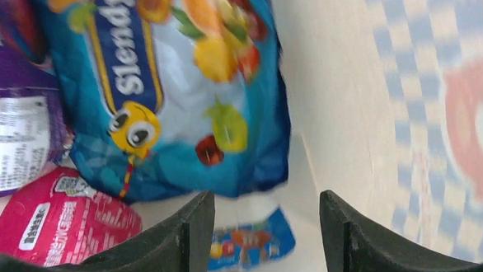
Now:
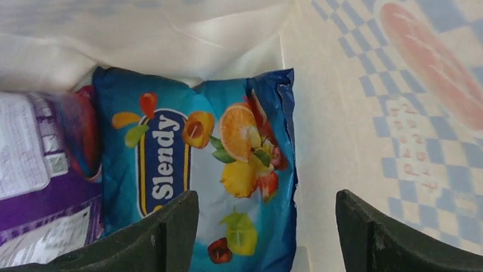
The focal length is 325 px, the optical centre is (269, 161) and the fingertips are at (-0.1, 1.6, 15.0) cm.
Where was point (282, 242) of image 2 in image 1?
[274, 123]
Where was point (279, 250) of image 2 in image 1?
[273, 133]
